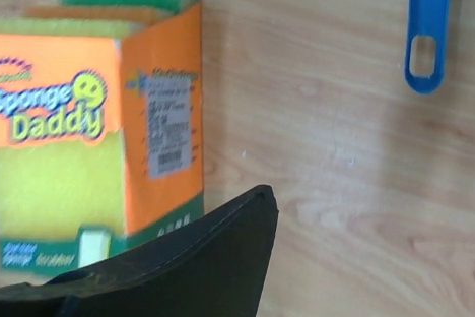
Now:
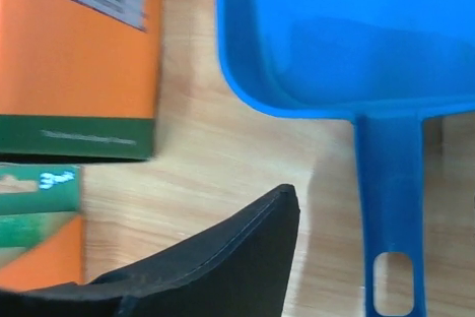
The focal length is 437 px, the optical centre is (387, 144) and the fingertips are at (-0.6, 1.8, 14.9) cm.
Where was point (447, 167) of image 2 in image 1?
out of view
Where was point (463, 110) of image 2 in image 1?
out of view
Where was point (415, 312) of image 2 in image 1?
[435, 73]
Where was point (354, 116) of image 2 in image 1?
out of view
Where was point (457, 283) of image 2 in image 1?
[466, 67]
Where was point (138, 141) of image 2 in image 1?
out of view
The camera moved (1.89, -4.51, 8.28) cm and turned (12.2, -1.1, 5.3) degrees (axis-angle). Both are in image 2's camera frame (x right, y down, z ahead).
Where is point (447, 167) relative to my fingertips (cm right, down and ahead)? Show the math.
Match in image 1: out of view, so can't triangulate
Depth by eye ≈ 15.9 cm
Right of the camera = (x − centre x) × depth ÷ focal length = (447 − 387) × 15.9 ÷ 437 = 2.2 cm
Down from the camera = (y − centre y) × depth ÷ focal length = (167 − 144) × 15.9 ÷ 437 = 0.8 cm
Offset = (right, down, depth) − fingertips = (2.2, 0.8, 15.9) − (-0.6, 1.8, 14.9) = (2.8, -1.0, 1.0) cm
Between the fingers? maybe
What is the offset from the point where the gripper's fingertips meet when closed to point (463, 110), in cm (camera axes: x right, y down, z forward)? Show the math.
Match in image 1: out of view, so can't triangulate
Depth by eye ≈ 13.5 cm
Right of the camera = (x − centre x) × depth ÷ focal length = (463 − 387) × 13.5 ÷ 437 = 2.3 cm
Down from the camera = (y − centre y) × depth ÷ focal length = (110 − 144) × 13.5 ÷ 437 = -1.1 cm
Offset = (right, down, depth) − fingertips = (2.3, -1.1, 13.5) − (-0.6, 1.8, 14.9) = (2.9, -2.9, -1.4) cm
Between the fingers? no
